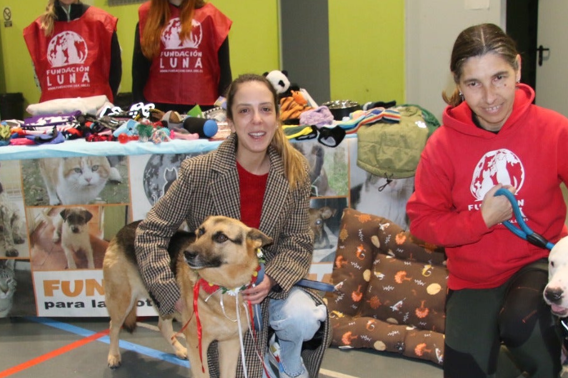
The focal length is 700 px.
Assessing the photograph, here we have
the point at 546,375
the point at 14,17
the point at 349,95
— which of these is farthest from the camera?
the point at 14,17

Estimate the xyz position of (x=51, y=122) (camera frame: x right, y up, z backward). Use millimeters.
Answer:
(-1223, 348, -3754)

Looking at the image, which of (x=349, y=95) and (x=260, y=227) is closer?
(x=260, y=227)

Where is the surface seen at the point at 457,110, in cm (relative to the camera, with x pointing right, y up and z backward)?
(58, 26, -237)

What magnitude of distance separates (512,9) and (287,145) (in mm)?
8218

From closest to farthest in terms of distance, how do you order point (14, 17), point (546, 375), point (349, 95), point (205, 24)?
point (546, 375) < point (205, 24) < point (349, 95) < point (14, 17)

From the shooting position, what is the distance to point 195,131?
3569 mm

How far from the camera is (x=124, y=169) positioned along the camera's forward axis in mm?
3426

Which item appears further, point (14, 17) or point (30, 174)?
point (14, 17)

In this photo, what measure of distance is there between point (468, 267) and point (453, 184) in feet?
0.96

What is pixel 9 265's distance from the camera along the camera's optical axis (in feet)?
11.5

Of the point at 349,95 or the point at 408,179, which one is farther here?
the point at 349,95

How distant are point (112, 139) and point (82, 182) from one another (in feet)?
0.89

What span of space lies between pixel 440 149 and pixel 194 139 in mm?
1503

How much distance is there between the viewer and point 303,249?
267 cm

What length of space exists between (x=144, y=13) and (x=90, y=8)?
41cm

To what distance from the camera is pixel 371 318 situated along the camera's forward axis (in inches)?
125

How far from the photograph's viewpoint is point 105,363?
3.05 metres

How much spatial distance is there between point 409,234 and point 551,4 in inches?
189

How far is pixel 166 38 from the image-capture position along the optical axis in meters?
4.22

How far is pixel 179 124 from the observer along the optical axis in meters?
3.67

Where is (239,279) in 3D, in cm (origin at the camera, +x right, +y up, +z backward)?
(-15, -31, -240)

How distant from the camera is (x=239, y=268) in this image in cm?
239
